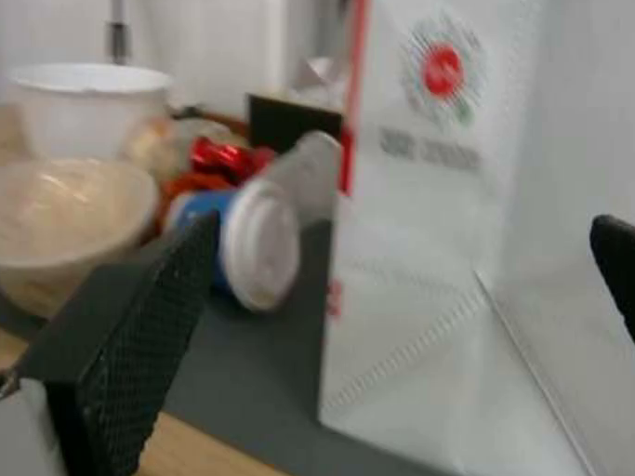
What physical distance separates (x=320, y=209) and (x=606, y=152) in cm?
37.7

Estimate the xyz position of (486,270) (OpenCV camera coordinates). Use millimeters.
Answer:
(95, 14, 244)

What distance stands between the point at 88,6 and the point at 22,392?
1.220 m

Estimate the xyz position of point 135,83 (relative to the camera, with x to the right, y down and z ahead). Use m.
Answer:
(-0.324, -0.209, 0.832)

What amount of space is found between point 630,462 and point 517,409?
2.39 inches

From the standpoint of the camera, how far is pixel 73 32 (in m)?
1.142

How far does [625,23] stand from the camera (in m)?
0.186

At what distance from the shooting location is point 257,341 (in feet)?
1.278

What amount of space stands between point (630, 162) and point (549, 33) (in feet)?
0.198

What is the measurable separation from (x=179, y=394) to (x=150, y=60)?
86.8 cm

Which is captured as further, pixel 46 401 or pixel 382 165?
pixel 382 165

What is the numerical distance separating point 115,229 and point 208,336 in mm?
137

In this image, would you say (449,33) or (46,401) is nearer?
(46,401)

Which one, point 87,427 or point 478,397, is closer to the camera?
point 87,427

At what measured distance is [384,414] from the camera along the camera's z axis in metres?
0.287

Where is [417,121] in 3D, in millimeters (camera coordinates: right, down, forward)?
(55, -47, 238)

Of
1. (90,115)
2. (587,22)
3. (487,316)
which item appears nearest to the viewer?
(587,22)

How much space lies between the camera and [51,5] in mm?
1148

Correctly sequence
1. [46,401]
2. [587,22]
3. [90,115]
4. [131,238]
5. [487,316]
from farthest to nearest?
[90,115] → [131,238] → [487,316] → [587,22] → [46,401]

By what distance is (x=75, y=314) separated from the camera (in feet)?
0.277

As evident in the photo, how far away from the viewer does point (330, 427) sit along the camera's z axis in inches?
12.01

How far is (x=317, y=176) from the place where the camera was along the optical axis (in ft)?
1.779

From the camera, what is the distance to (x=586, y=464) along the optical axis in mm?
241
